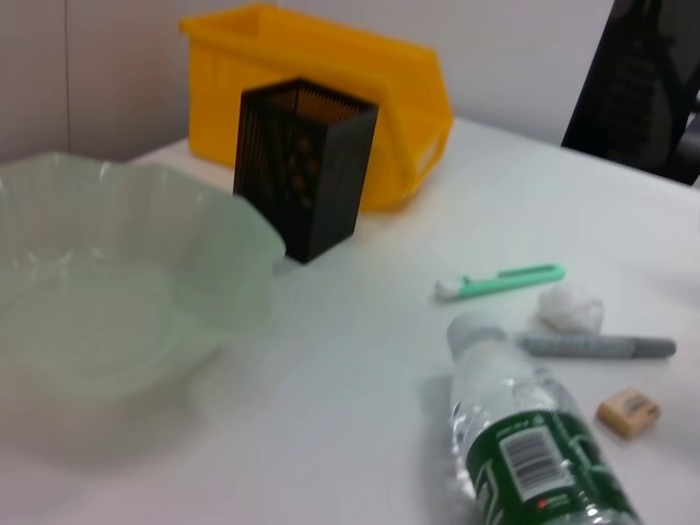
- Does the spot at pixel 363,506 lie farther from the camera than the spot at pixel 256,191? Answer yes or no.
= no
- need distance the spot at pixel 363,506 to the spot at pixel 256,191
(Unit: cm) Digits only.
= 24.1
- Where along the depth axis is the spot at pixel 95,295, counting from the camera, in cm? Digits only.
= 40.3
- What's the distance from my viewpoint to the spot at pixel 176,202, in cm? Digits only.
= 43.5
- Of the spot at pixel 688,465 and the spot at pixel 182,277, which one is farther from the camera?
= spot at pixel 182,277
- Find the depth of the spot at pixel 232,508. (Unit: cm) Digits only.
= 29.5
